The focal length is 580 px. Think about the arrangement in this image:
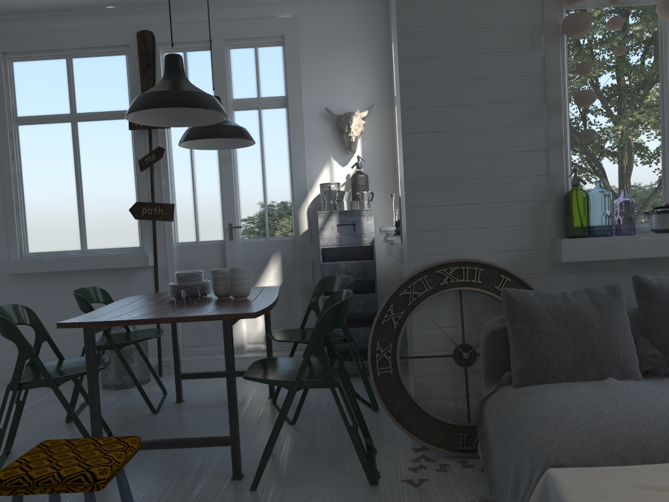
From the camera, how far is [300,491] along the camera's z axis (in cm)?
301

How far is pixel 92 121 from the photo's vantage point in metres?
5.91

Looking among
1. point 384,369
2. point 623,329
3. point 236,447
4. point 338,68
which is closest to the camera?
point 623,329

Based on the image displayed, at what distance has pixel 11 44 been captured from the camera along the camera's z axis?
5.81 meters

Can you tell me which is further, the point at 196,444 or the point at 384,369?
the point at 384,369

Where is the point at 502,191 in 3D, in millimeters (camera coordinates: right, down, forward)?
(1012, -419, 3486)

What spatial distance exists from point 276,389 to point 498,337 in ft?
7.11

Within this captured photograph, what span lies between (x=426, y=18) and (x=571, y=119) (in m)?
1.07

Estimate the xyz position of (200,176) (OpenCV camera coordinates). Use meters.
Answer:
(-1.37, -0.87, 5.92)

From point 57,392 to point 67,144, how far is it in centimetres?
341

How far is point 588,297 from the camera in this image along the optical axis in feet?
9.79

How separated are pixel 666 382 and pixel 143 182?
4.89m

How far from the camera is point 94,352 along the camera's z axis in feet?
10.5

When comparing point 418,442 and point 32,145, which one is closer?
point 418,442

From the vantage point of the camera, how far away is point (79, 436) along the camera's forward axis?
408 centimetres

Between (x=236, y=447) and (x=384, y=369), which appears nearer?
(x=236, y=447)

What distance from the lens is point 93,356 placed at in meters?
3.18

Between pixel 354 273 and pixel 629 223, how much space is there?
918 centimetres

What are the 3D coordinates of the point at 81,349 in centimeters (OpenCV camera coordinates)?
(-262, 91, 598)

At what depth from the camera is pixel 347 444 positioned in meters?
3.64

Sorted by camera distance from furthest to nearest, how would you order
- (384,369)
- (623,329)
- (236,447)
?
(384,369), (236,447), (623,329)

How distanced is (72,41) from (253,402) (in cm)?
404

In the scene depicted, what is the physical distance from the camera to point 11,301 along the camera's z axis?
597 cm
